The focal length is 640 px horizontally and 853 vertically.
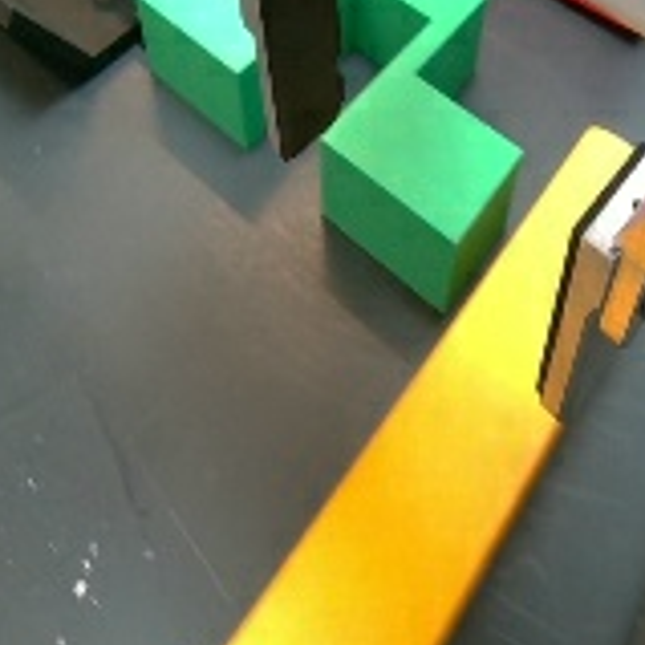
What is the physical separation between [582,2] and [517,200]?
0.11 m

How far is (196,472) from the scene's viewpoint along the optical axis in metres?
0.21

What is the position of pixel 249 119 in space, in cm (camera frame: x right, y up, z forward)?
(-2.9, 6.2, 26.7)

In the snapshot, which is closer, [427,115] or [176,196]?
[427,115]

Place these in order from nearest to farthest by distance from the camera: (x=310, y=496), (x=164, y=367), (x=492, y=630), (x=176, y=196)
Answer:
(x=492, y=630) < (x=310, y=496) < (x=164, y=367) < (x=176, y=196)

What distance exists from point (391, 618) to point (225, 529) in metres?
0.07

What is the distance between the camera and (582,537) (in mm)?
192

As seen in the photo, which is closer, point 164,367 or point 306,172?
point 164,367

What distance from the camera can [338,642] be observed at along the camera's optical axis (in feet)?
0.48

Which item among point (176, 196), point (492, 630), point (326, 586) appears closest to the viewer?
point (326, 586)

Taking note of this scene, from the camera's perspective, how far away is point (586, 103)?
0.28 m

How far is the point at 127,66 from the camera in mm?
301

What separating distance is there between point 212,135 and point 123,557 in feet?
0.46

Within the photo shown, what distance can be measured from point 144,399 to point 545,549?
138 millimetres

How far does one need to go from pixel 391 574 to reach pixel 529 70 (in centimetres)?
21.4

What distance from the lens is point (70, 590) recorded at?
0.630 ft

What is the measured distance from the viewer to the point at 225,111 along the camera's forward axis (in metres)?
0.27

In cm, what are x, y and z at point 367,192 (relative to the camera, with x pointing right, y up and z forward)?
(1.6, 3.5, 22.9)

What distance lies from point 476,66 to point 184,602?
0.22 meters

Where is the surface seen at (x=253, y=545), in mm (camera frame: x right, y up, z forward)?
(-21, -52, 196)

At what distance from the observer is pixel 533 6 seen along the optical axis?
319 mm

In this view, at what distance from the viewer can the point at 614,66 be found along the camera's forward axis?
297 millimetres

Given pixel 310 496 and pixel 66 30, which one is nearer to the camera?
pixel 310 496
